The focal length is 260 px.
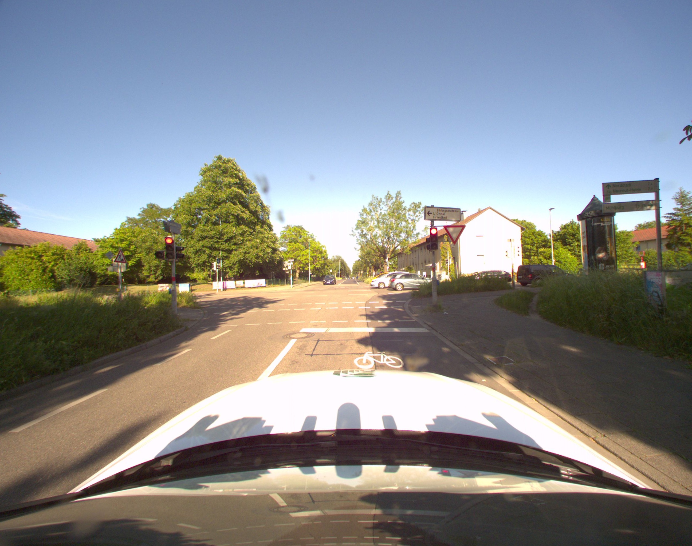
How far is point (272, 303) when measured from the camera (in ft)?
47.0

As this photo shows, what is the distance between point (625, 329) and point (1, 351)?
10.5 metres

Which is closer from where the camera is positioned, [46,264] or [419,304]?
[419,304]

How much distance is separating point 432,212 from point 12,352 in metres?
10.5

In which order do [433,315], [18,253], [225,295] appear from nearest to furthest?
[433,315]
[225,295]
[18,253]

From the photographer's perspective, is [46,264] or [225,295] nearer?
[225,295]

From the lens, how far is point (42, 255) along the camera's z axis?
31294mm

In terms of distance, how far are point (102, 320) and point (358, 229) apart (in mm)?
34476

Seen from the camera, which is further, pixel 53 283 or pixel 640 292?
pixel 53 283

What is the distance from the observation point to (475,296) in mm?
11670

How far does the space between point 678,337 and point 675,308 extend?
45 centimetres

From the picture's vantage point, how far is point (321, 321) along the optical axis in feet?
26.4

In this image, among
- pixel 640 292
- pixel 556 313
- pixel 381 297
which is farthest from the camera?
pixel 381 297

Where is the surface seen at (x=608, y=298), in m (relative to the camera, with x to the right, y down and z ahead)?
(5.60, 0.58, 5.63)

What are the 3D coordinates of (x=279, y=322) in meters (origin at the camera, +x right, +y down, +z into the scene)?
(-2.27, 1.60, 8.24)

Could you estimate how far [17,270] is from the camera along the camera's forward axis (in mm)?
29265

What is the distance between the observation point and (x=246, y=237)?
102 feet

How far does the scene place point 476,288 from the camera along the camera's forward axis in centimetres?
1412

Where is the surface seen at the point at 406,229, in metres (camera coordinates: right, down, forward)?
(7.57, -5.65, 35.24)

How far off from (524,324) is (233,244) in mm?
31205

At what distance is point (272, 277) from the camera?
40097 mm

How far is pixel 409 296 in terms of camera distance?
571 inches

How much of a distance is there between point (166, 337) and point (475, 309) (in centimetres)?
950
